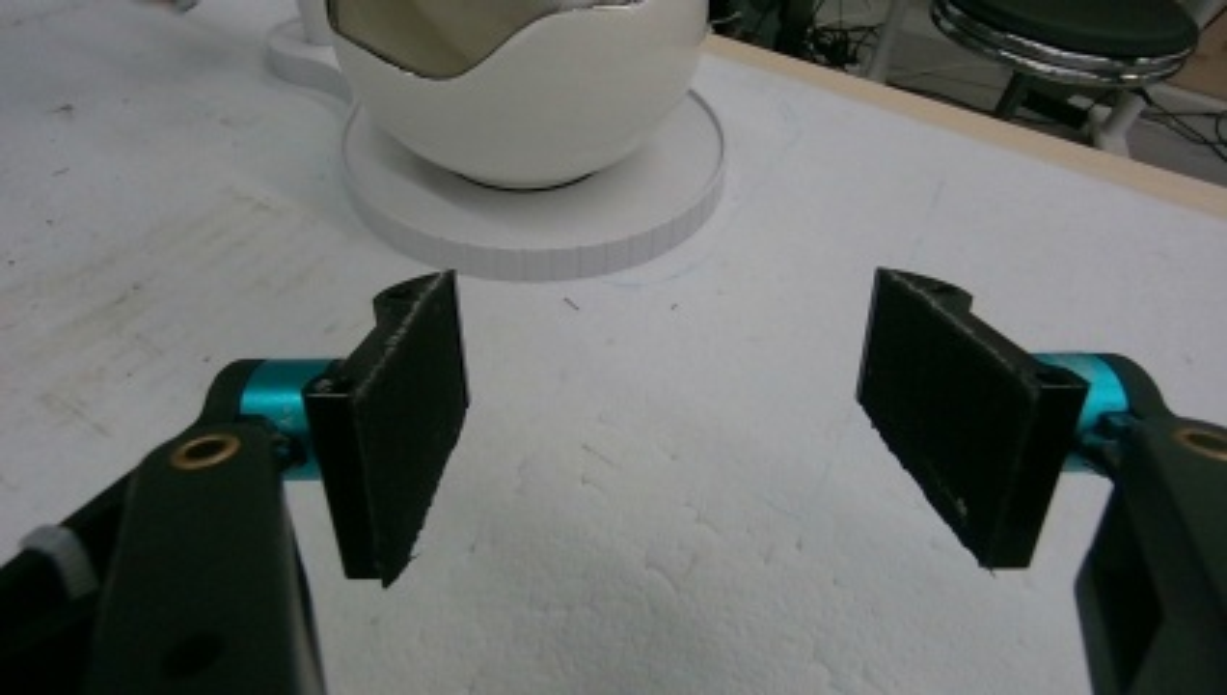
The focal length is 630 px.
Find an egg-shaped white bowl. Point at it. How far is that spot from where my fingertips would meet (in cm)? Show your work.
Where the fingertips would meet: at (662, 383), depth ≈ 11.2 cm
Egg-shaped white bowl: at (539, 117), depth ≈ 19.6 cm
Ahead = object depth - fingertip depth = 19.6 - 11.2 = 8.4 cm
Right of the fingertips ≈ -3.2 cm
Down from the fingertips ≈ -7.8 cm
Distance = √(ahead² + right² + down²) = √(8.4² + (-3.2)² + (-7.8)²) = 11.9 cm
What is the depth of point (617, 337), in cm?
21.7
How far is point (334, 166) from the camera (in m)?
0.274
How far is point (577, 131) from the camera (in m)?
0.205
